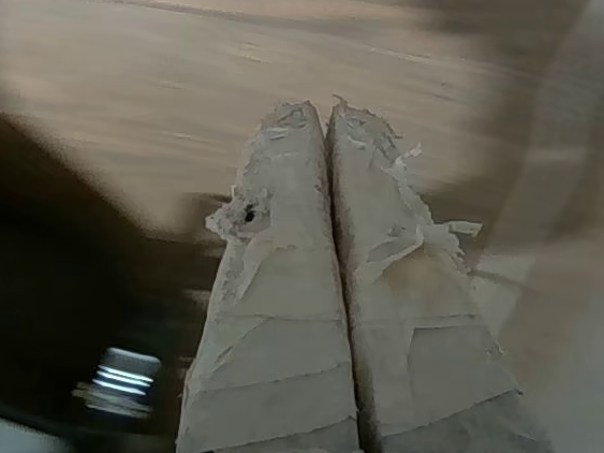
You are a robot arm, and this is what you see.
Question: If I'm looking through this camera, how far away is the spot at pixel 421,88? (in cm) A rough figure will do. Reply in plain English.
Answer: The spot at pixel 421,88 sits 55 centimeters from the camera.

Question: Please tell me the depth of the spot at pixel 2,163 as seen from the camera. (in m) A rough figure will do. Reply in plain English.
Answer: Seen from the camera, the spot at pixel 2,163 lies at a depth of 0.57 meters.

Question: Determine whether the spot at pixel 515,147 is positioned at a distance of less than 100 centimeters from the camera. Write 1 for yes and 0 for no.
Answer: 1

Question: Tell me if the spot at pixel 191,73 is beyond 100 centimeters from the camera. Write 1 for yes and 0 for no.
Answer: 0

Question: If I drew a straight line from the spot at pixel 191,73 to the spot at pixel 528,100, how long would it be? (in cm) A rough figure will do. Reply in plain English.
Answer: Between the spot at pixel 191,73 and the spot at pixel 528,100, the distance is 27 centimeters.

